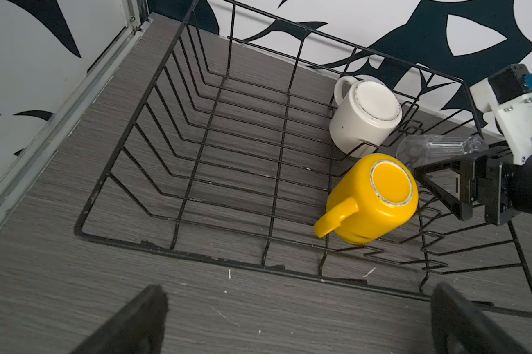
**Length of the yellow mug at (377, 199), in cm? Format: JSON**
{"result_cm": 11.0}

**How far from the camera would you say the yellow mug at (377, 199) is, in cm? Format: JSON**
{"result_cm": 28.3}

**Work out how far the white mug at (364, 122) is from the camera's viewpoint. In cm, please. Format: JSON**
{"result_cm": 36.9}

